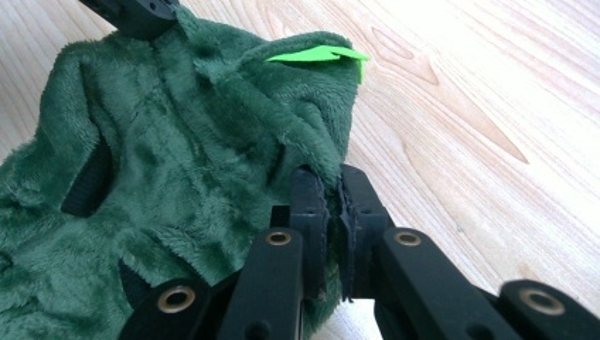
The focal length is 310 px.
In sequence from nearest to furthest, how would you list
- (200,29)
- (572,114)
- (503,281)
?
1. (200,29)
2. (503,281)
3. (572,114)

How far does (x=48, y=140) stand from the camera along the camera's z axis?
127 millimetres

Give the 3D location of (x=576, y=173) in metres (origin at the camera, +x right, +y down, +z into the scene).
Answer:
(0.164, 0.002, 0.180)

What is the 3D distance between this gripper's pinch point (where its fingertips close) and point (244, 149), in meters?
0.034

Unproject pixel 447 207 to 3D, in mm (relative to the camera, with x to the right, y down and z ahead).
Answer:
(84, 21, 171)

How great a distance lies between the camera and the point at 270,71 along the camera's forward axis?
97mm

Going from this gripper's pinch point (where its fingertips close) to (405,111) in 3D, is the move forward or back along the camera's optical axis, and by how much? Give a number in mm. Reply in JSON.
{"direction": "forward", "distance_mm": 80}

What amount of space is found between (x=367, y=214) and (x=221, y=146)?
0.069m

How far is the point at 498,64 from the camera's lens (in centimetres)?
20.6

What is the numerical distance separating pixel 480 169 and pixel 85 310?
20.6 cm

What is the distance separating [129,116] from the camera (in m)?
0.130

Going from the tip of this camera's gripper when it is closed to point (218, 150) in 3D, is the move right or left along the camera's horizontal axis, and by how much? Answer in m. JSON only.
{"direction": "left", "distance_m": 0.041}

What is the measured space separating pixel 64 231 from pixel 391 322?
5.32 inches

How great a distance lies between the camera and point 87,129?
12.0 cm

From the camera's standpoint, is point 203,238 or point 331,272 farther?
point 203,238

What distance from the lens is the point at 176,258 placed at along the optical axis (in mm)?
113

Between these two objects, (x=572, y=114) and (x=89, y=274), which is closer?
(x=89, y=274)

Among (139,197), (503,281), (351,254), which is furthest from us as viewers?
(503,281)

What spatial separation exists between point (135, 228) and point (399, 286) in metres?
0.109

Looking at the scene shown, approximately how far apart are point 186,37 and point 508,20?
0.229m

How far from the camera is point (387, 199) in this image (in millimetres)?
172

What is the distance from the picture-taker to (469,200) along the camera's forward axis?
0.173m

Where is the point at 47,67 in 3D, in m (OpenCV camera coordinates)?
(-0.166, -0.068, 0.201)

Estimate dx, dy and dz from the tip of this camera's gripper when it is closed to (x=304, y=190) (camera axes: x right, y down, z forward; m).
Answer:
(-0.007, -0.003, -0.027)

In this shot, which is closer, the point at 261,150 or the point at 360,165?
the point at 261,150

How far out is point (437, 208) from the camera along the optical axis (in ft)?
0.561

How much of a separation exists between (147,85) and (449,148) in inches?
6.49
